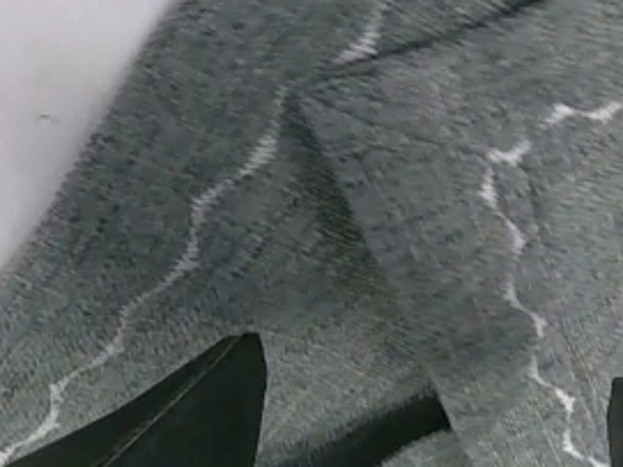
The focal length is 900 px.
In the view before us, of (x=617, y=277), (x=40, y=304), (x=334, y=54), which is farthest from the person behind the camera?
(x=617, y=277)

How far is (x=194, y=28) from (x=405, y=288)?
58mm

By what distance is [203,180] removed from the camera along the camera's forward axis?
5.47 inches

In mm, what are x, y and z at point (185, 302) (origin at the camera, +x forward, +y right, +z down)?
(155, -20, 12)

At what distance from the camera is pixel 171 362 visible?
0.164m

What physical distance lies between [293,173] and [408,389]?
0.064 metres

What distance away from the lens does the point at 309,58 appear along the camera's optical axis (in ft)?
0.419

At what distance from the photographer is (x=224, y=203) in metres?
0.143

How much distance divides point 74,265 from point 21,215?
1.2 cm

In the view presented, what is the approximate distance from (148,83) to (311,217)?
0.035m

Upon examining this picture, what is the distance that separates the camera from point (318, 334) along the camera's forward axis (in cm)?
16.7

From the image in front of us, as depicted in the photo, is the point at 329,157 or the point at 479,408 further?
the point at 479,408

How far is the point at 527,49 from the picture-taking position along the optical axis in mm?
132

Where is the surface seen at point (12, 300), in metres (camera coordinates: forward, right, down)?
(0.148, -0.045, 0.011)

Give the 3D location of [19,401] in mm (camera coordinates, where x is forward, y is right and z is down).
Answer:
(164, -50, 29)

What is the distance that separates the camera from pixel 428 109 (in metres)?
0.135

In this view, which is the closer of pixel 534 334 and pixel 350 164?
pixel 350 164

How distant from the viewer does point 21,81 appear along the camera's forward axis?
0.405 feet

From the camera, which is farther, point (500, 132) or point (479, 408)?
point (479, 408)

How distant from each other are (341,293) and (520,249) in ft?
0.108

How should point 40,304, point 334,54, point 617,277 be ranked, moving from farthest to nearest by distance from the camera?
point 617,277 > point 40,304 > point 334,54

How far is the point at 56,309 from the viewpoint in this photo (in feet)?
0.497
